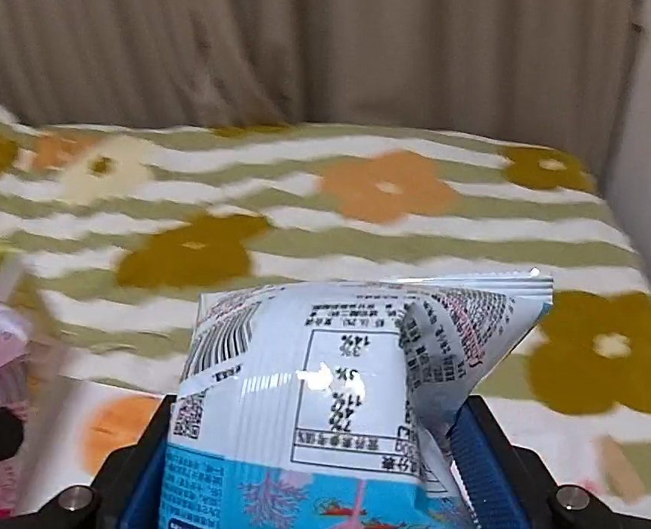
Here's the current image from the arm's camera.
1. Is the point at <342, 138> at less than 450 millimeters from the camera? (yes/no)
no
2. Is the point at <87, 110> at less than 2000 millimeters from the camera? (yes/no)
yes
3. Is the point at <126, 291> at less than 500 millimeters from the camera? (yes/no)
no
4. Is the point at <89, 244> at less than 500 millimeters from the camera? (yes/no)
no
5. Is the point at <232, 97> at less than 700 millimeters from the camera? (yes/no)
no
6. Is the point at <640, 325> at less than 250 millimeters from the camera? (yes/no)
no
